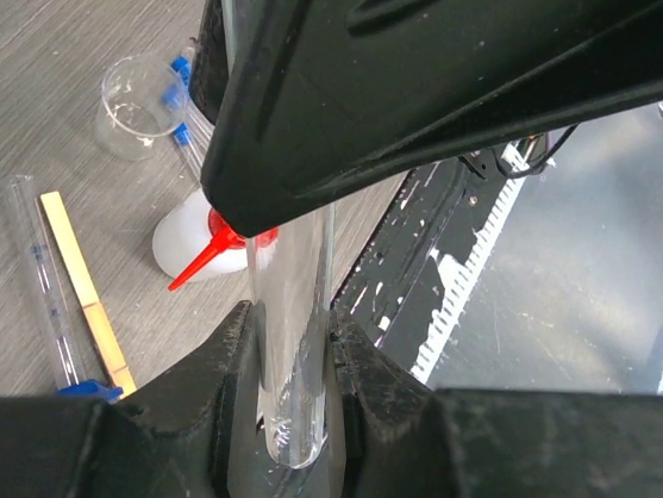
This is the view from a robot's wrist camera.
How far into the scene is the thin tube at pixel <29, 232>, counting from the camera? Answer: 14.0 inches
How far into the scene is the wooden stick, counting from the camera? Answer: 14.4 inches
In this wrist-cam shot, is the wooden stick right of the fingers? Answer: Nope
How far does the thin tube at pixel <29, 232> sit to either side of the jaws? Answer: 7.2 inches to the left
